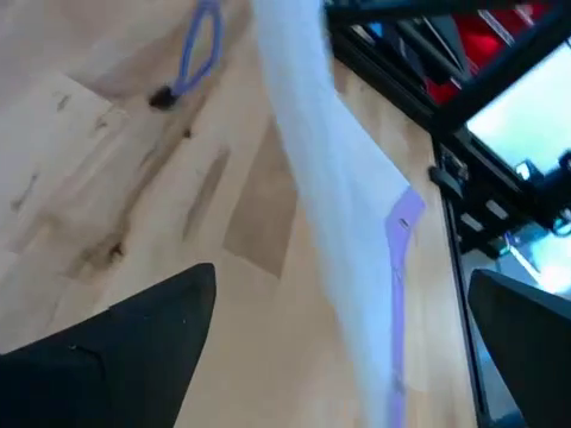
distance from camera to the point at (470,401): 29 cm
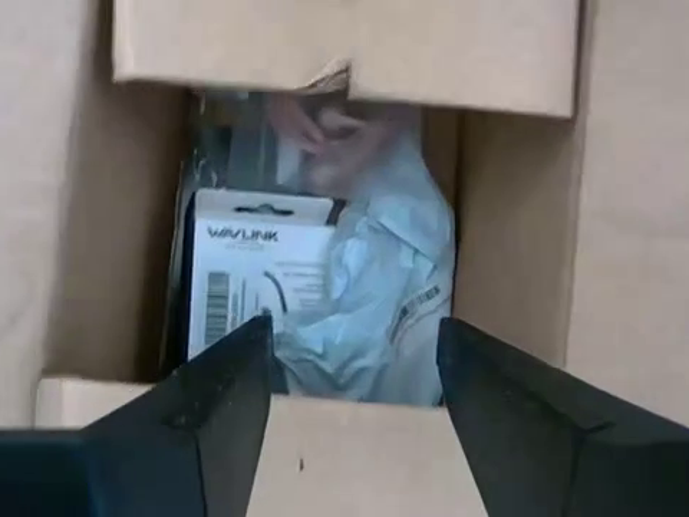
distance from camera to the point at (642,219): 16 cm
